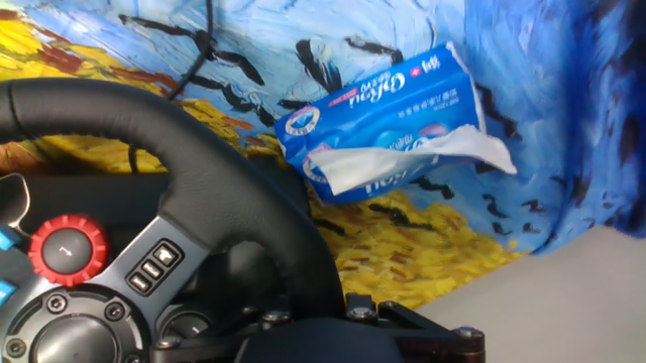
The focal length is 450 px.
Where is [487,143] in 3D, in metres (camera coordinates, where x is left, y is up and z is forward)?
(-0.108, 0.022, 0.306)

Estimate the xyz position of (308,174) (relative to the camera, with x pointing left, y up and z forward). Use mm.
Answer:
(12, 2, 326)

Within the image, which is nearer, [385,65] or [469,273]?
[385,65]

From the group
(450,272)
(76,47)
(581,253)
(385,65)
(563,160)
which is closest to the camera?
(76,47)

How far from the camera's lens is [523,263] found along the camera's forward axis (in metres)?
0.683

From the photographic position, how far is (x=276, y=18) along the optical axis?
0.937 feet

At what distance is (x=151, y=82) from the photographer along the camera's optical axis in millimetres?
309

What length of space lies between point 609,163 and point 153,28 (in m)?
0.413

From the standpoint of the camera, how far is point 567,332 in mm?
625

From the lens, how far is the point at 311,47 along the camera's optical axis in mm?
305

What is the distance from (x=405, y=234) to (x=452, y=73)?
23.0 cm

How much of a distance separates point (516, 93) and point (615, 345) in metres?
0.426

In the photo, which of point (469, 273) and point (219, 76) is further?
point (469, 273)

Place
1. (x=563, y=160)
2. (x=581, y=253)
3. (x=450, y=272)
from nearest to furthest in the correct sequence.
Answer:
(x=563, y=160) → (x=450, y=272) → (x=581, y=253)

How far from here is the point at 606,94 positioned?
357 mm

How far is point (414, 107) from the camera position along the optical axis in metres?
0.307

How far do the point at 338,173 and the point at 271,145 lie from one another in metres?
0.074

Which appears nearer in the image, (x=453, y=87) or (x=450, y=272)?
(x=453, y=87)

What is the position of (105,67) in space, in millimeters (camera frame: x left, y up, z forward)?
(141, 71, 294)

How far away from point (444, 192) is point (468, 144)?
0.150 meters

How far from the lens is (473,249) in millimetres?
533

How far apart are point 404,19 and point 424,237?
27.0cm

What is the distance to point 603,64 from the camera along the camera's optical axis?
1.078ft
